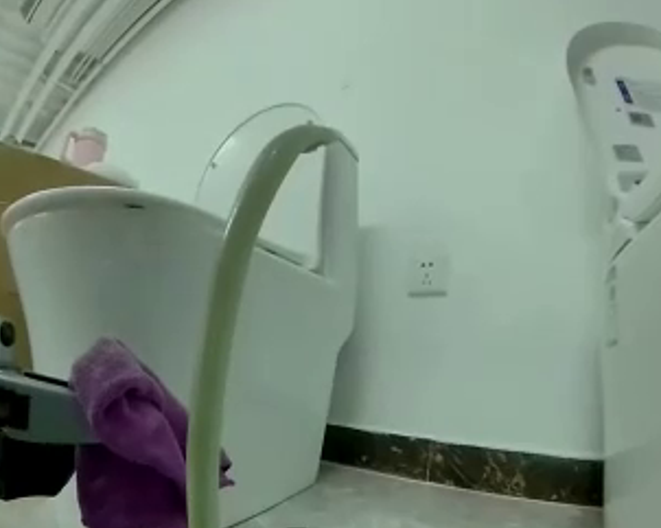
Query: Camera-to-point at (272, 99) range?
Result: approximately 46.0 inches
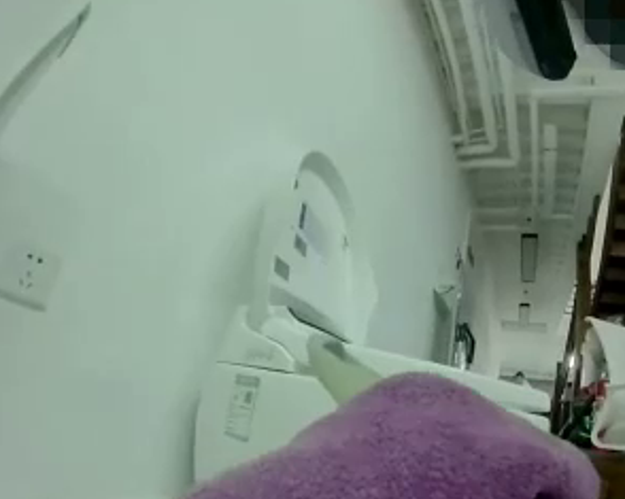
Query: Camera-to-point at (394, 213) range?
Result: approximately 59.6 inches
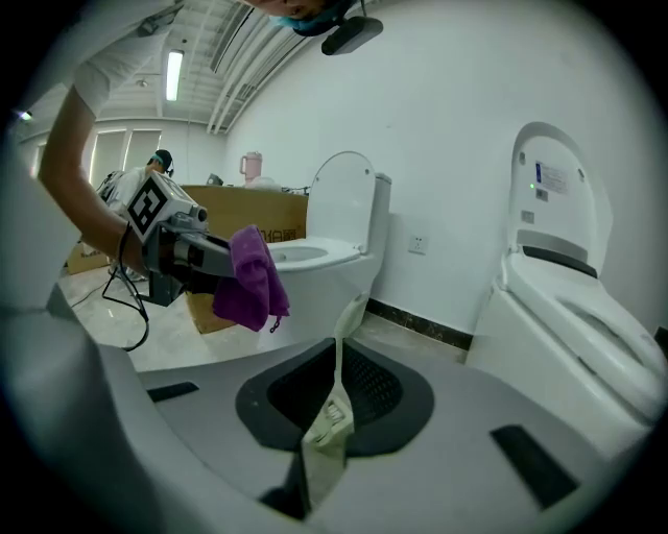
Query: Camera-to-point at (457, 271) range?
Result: approximately 22.2 inches
